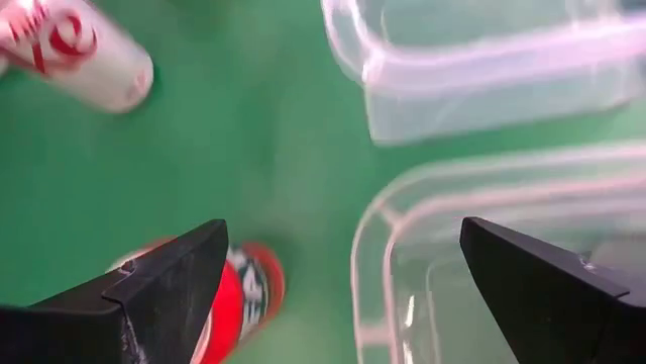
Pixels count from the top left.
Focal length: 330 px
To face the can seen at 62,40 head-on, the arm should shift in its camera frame up.
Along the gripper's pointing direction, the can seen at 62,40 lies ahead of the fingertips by one hundred thirty-nine millimetres.
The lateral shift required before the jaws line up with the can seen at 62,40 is one hundred eighty-five millimetres to the left.
